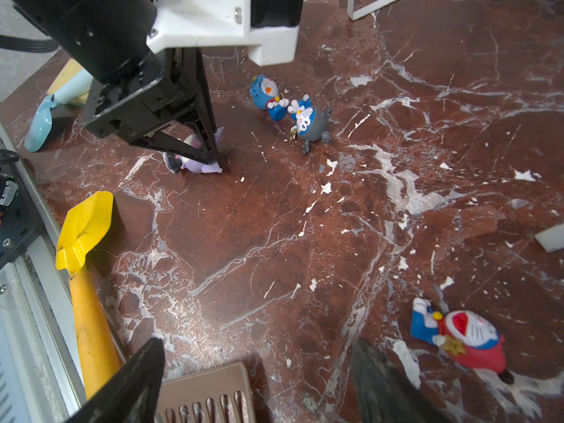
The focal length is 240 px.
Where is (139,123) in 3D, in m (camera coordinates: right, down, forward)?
(-0.094, -0.054, 0.147)

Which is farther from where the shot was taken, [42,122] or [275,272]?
[42,122]

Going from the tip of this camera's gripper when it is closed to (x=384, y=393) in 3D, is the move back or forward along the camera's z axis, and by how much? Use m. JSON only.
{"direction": "back", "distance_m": 0.020}

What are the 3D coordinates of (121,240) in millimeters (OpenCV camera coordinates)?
(-173, 29, 237)

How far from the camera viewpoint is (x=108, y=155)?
290 millimetres

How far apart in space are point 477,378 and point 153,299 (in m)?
0.243

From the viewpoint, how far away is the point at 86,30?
11.2cm

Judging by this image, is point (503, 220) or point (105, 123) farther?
point (503, 220)

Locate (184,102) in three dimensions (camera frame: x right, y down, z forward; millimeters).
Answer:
(-66, -68, 152)

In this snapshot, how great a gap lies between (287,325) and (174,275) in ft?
0.366

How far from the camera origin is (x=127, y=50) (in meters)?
0.126

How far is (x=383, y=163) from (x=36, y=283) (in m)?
0.384

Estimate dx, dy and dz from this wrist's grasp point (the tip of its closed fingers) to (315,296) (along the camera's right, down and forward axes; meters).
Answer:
(0.037, 0.012, 0.097)

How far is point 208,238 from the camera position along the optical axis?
22.2 centimetres

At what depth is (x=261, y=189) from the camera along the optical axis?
9.21 inches

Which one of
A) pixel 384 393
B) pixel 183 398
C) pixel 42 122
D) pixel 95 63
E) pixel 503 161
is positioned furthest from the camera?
pixel 42 122

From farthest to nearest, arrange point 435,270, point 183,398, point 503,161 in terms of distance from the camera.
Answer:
point 503,161 > point 435,270 > point 183,398

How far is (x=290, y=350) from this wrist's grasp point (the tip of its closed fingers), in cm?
9.8

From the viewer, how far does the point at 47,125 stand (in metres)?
0.304

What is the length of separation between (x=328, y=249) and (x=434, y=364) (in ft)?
0.310

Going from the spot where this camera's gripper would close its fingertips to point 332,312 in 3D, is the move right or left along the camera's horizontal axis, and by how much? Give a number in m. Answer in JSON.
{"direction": "right", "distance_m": 0.049}

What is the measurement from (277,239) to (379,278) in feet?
0.275

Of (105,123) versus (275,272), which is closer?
(105,123)

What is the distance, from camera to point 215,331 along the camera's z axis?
0.190 m

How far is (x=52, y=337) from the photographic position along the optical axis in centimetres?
20.6

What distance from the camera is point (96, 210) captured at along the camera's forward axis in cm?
23.4

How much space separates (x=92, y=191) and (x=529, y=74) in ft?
1.500
